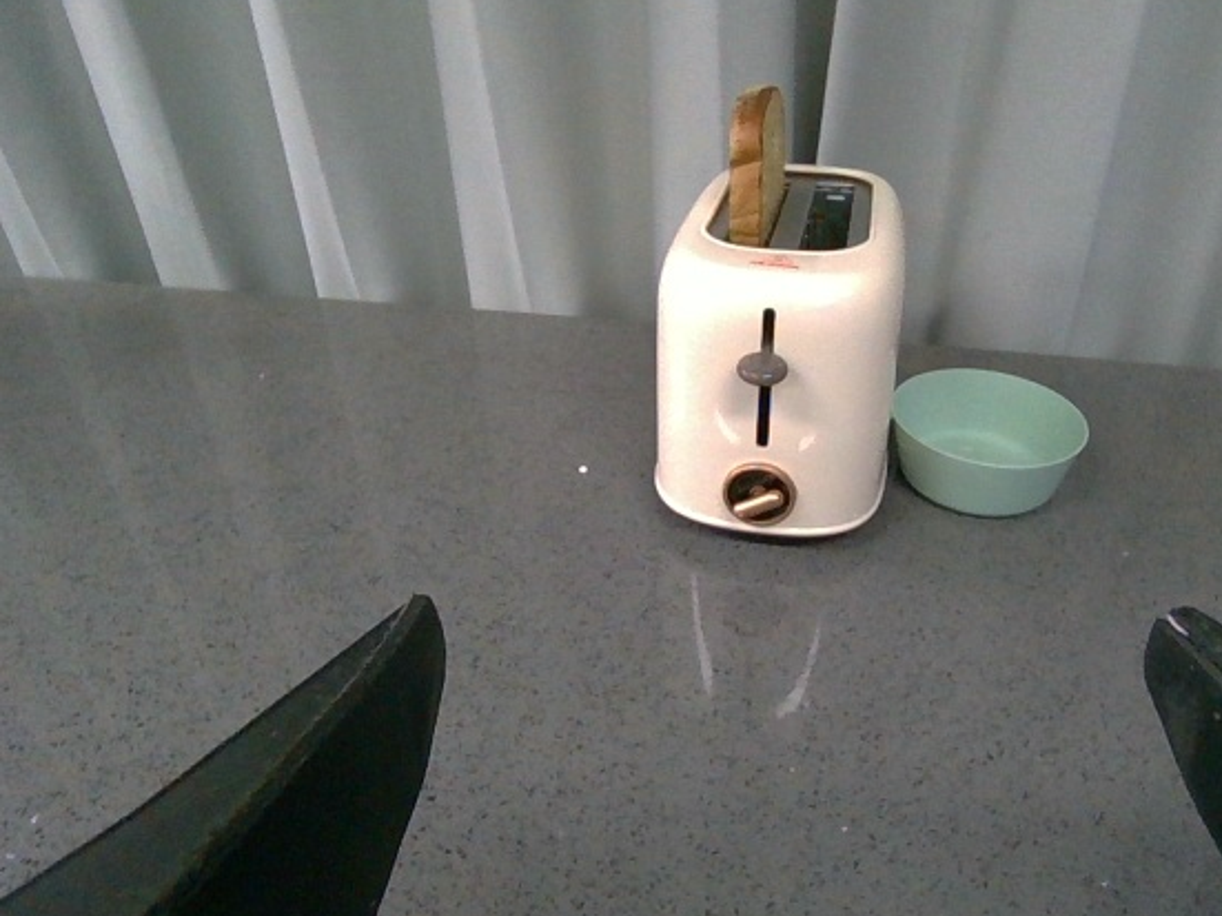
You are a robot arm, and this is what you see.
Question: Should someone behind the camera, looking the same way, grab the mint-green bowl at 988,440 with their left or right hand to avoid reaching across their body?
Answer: right

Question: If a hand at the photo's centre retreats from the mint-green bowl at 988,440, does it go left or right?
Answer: left

